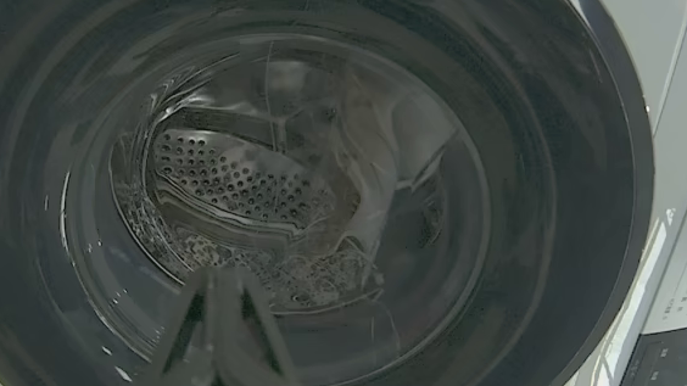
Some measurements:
(1) please estimate depth for pixel (616, 227)
I need it in cm.
Solution: 40.6 centimeters.
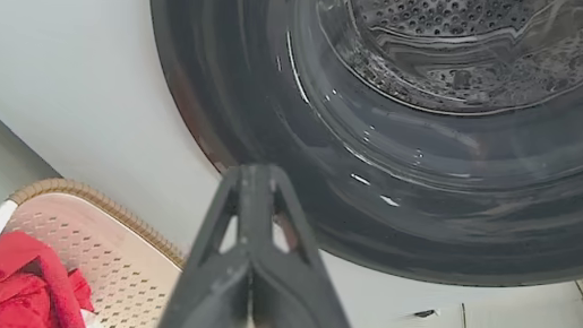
(2) please estimate depth for pixel (482, 225)
I need it in cm.
Solution: 52.2 centimeters.
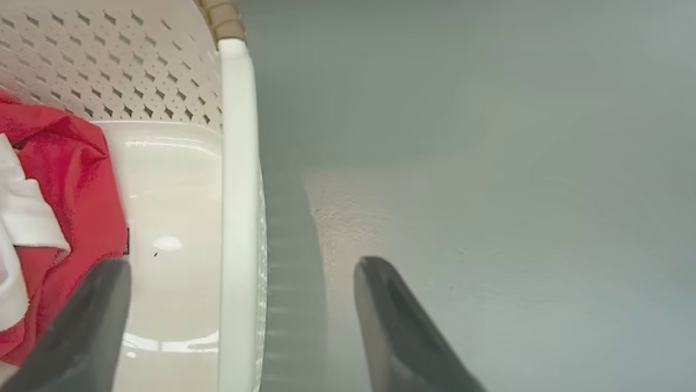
(3) please estimate depth for pixel (613, 324)
I need it in cm.
Solution: 29.2 centimeters.
